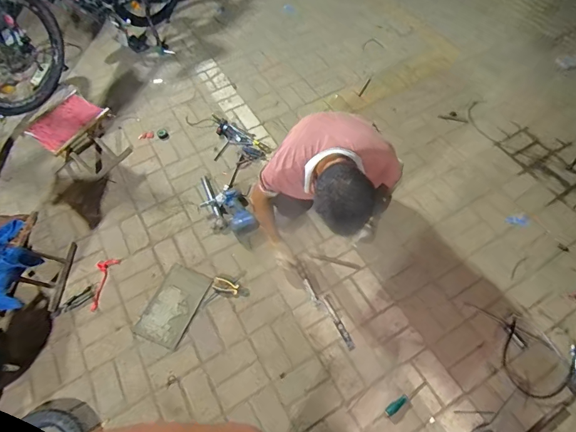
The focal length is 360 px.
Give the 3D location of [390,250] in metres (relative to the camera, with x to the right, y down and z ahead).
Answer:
(0.443, 0.150, 1.532)

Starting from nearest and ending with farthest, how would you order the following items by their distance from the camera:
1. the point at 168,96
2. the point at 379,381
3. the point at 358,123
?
the point at 358,123
the point at 379,381
the point at 168,96

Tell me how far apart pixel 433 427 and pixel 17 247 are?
1613mm

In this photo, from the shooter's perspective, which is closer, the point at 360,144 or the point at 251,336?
the point at 360,144

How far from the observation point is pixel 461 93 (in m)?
2.07

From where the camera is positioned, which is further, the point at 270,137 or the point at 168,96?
the point at 168,96

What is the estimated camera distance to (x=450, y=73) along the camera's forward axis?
85.03 inches

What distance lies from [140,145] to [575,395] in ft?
6.95

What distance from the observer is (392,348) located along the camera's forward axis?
4.432 feet

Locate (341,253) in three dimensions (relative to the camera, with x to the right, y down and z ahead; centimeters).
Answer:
(23.1, 16.4, 153.1)

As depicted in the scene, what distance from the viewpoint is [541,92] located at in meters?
2.04

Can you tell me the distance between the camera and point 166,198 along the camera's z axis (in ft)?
5.68

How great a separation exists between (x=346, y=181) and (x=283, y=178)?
30.2 centimetres

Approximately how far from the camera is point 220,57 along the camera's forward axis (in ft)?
7.35

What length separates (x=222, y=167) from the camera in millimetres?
1788

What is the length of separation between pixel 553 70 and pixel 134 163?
252.7cm

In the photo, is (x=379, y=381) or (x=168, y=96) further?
(x=168, y=96)

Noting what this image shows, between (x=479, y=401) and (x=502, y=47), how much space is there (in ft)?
7.05

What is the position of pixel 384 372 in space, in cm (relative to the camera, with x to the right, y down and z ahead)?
(35.8, 57.8, 131.2)

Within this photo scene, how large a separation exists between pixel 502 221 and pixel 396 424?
97.8 cm

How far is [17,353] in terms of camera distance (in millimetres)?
1395

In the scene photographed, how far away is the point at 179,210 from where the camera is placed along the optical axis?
5.544 ft

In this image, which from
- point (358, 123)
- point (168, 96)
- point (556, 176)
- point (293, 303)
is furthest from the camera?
point (168, 96)
